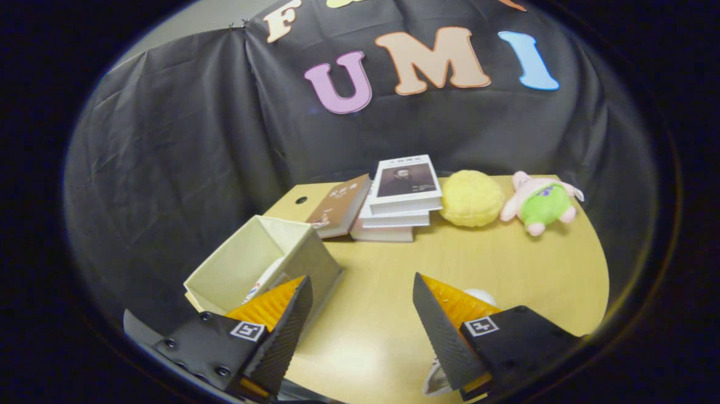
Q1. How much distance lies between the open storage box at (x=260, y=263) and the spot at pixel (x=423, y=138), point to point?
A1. 76.3 centimetres

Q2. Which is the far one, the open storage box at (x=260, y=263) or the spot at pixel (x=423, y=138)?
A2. The spot at pixel (x=423, y=138)

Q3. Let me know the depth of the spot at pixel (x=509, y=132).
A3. 55.5 centimetres

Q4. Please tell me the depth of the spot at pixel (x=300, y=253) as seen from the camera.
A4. 32.0 centimetres

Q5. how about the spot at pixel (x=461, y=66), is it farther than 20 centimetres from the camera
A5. Yes

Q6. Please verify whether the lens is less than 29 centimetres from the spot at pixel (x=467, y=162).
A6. No

